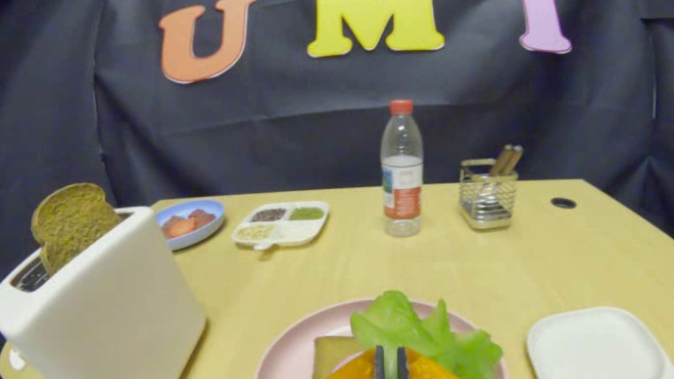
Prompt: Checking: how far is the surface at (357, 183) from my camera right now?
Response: Roughly 34.1 in.

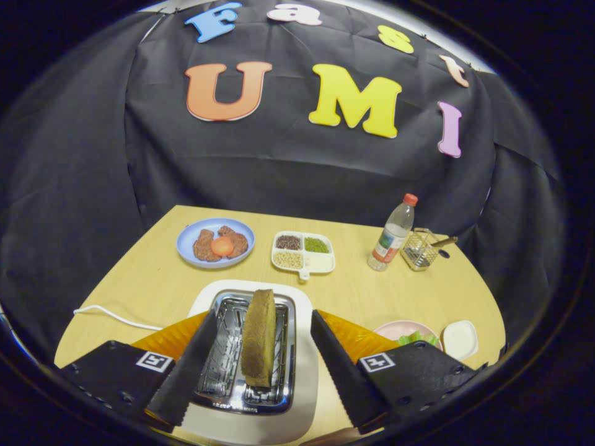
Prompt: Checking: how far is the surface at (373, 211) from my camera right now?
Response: Roughly 32.8 in.

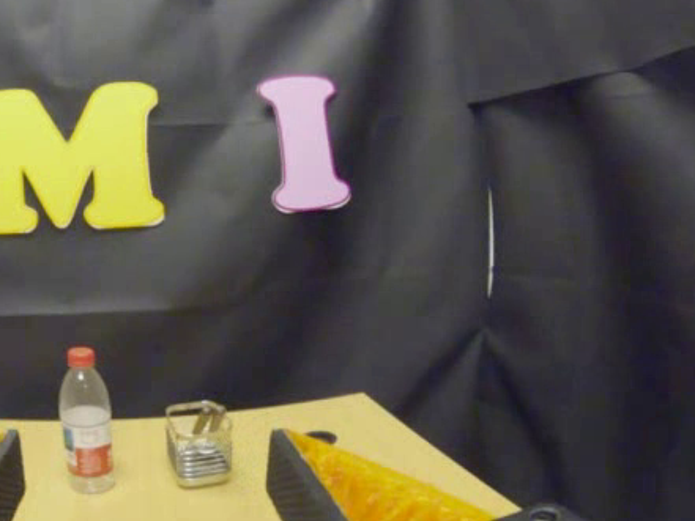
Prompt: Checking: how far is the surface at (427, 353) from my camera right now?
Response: Roughly 44.5 in.

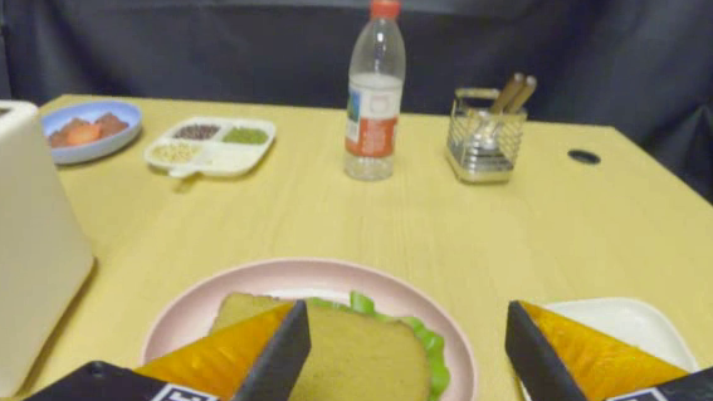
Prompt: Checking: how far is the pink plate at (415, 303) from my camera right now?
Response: Roughly 11.2 in.

